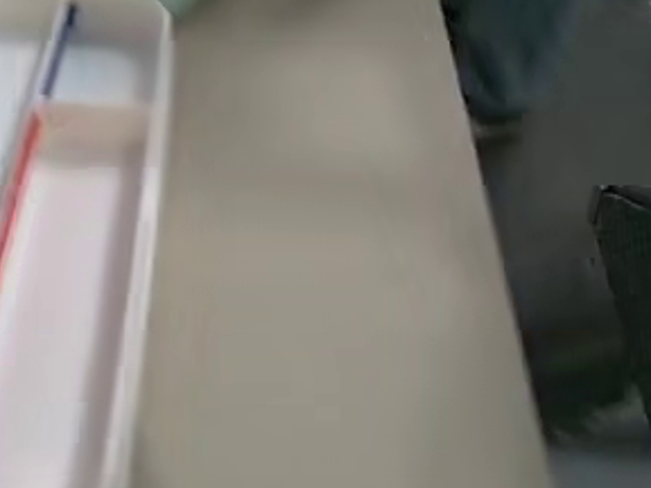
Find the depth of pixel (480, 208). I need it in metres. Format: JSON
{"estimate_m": 0.271}
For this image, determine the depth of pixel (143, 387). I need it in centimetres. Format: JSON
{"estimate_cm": 21.3}
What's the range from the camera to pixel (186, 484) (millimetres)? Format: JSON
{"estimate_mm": 198}
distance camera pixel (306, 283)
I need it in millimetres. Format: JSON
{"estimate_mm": 242}
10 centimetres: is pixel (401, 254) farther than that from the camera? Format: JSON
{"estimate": true}
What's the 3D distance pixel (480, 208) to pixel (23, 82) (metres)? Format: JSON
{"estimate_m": 0.149}
